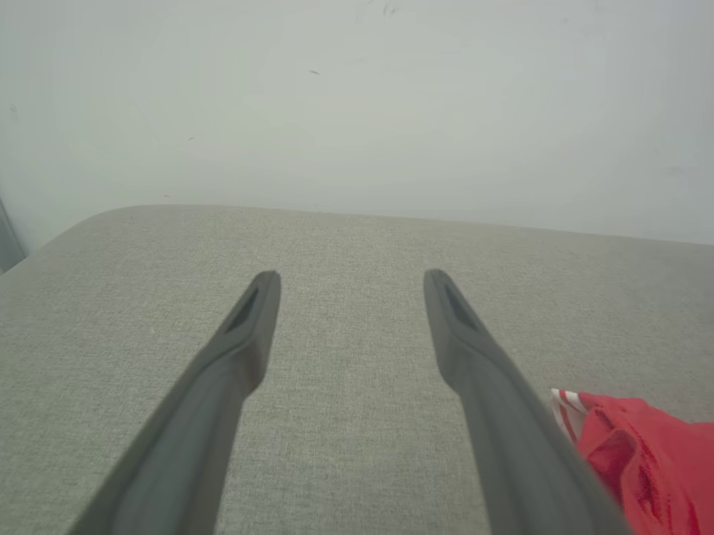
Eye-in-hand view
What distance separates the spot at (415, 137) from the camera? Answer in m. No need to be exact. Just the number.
0.61

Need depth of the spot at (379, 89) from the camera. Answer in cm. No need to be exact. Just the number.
57

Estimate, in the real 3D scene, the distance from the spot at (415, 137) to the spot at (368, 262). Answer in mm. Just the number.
317

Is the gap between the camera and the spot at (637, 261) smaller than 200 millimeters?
No.

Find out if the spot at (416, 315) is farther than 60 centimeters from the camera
No.

